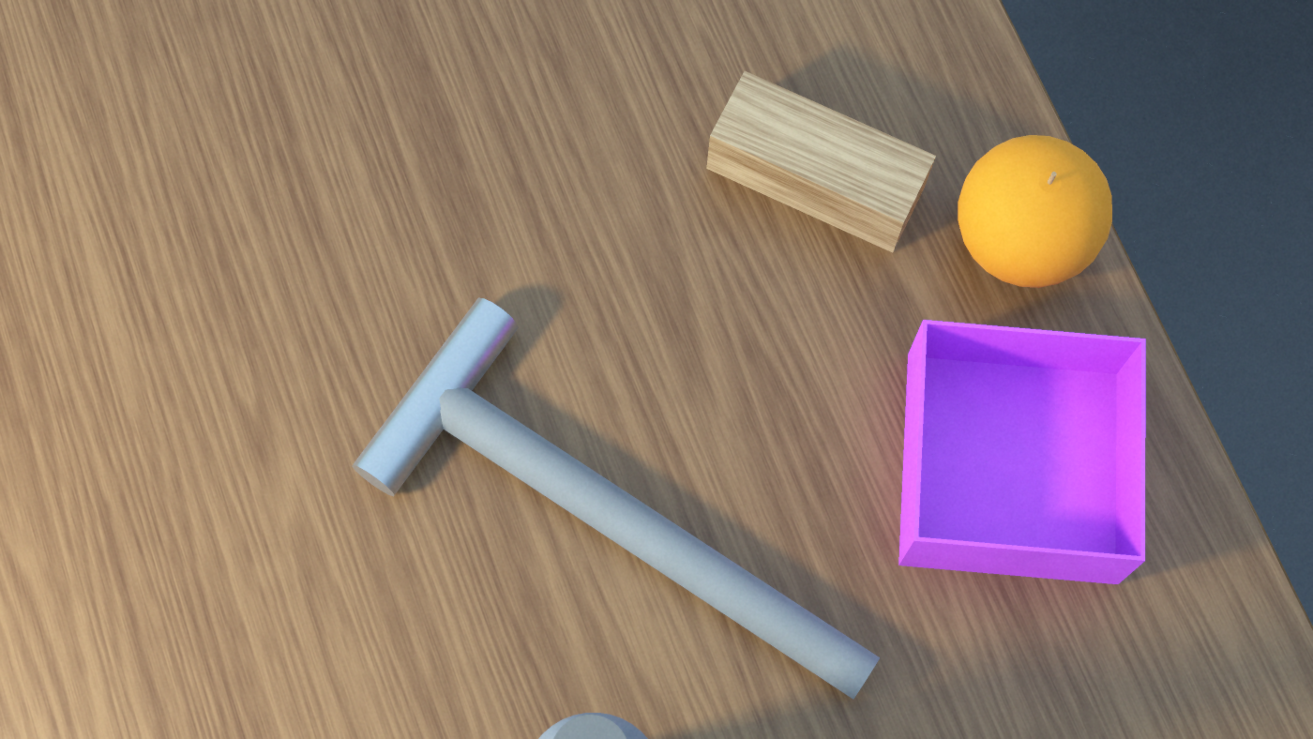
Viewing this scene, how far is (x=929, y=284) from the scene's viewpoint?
40.58 inches

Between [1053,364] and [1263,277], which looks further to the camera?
[1263,277]

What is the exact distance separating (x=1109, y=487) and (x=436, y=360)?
1.166 ft

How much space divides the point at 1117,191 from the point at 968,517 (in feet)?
3.40

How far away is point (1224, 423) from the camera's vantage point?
6.119 feet

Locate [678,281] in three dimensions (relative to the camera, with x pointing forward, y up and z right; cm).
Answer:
(102.8, 4.7, 1.2)

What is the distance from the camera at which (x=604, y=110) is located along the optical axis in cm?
106.1

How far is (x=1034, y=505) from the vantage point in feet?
3.25

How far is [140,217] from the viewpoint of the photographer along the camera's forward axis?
3.394 ft

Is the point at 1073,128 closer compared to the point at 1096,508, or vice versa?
the point at 1096,508

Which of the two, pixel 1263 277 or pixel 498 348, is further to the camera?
pixel 1263 277

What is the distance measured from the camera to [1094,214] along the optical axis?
975mm

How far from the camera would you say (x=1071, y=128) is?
1965 millimetres

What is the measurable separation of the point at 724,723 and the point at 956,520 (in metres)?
0.16

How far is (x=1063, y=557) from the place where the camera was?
0.94 meters

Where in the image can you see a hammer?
(591, 498)

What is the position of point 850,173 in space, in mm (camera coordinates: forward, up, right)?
(1006, 103, 102)

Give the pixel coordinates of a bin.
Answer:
[1024,453]

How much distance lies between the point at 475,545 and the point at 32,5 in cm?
40.4
